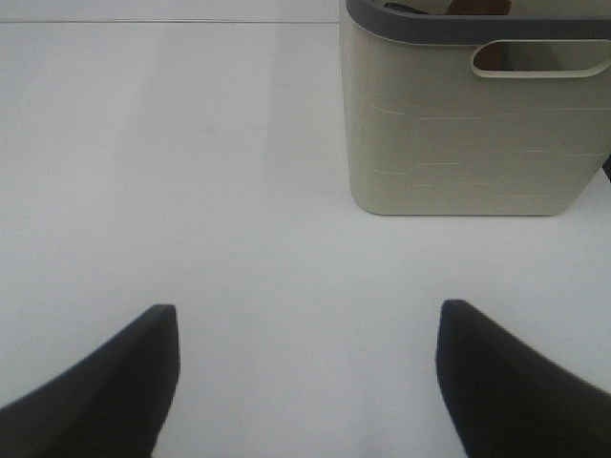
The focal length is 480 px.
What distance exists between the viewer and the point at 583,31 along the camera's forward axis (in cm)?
29.1

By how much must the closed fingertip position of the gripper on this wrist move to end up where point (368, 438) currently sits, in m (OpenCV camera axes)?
(0.043, 0.125, 0.212)

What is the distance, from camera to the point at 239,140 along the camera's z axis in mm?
535

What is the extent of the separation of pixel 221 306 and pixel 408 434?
0.566 ft

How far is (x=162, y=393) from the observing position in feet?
0.349

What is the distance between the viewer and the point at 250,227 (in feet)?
1.492

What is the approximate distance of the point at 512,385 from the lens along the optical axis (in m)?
0.085

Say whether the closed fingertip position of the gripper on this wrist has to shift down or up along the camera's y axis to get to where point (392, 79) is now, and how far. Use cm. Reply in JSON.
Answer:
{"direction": "up", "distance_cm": 12.4}

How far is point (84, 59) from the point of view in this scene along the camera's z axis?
0.638 metres

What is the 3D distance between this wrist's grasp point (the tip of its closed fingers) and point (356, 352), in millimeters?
267

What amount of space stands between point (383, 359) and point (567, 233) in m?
0.222

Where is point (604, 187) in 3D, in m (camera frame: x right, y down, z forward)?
(0.302, -0.025, 0.488)

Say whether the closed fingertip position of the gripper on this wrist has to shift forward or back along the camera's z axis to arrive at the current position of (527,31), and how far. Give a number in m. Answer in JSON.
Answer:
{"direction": "forward", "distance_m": 0.172}

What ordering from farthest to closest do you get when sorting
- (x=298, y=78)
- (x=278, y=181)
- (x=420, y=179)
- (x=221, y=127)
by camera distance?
1. (x=298, y=78)
2. (x=221, y=127)
3. (x=278, y=181)
4. (x=420, y=179)

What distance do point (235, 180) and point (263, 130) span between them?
0.084 metres

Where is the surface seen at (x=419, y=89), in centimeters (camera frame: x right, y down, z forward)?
(7.9, -8.6, 33.5)

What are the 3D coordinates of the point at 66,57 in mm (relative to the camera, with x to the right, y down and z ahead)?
(-318, -206, 641)

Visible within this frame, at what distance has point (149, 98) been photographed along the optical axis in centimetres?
58.5

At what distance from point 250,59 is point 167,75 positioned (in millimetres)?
110

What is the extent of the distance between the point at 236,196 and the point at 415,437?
270 millimetres

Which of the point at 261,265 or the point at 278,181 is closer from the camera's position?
the point at 261,265

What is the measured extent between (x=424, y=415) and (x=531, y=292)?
0.482 ft

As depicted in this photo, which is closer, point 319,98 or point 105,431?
point 105,431

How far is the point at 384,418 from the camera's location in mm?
341

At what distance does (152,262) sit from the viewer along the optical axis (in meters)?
0.428

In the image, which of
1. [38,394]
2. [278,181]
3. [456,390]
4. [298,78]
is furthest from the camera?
[298,78]

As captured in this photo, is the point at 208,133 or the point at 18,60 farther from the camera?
the point at 18,60
